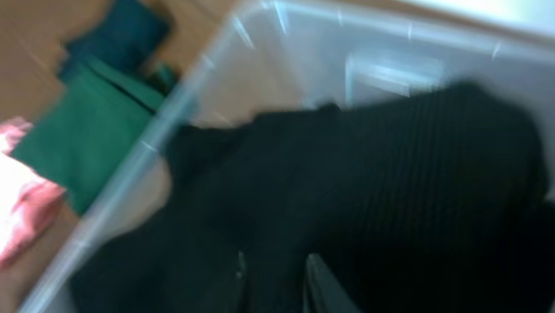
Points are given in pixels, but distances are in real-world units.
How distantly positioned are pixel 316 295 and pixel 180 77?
433mm

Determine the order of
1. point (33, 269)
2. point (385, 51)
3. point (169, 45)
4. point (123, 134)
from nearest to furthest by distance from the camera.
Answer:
point (385, 51) < point (123, 134) < point (33, 269) < point (169, 45)

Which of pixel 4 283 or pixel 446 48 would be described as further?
pixel 4 283

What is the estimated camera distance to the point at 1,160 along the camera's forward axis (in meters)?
0.419

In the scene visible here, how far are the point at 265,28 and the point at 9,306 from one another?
44.3cm

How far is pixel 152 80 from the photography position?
448 mm

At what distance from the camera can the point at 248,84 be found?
0.283 metres

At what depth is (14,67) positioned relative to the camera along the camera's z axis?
1.970 feet

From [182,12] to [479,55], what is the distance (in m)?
0.455

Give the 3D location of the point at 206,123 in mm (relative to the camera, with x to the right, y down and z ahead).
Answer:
(-58, -27, 262)

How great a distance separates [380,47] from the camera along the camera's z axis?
8.70 inches

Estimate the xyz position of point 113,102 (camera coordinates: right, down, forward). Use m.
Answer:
(-0.187, -0.061, 0.363)

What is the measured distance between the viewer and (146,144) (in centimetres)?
23.3

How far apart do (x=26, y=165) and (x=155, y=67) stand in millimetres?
214

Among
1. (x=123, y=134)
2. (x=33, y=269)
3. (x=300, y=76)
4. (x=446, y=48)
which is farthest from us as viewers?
(x=33, y=269)

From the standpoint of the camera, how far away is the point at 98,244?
0.221m

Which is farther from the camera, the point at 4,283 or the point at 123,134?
the point at 4,283

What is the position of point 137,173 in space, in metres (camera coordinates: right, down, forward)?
(-0.101, 0.012, 0.228)

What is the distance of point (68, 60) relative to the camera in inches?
19.35

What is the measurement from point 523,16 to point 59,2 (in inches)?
30.89

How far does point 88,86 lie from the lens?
0.364m

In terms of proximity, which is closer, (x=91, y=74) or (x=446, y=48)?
(x=446, y=48)

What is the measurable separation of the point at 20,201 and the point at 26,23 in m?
0.463
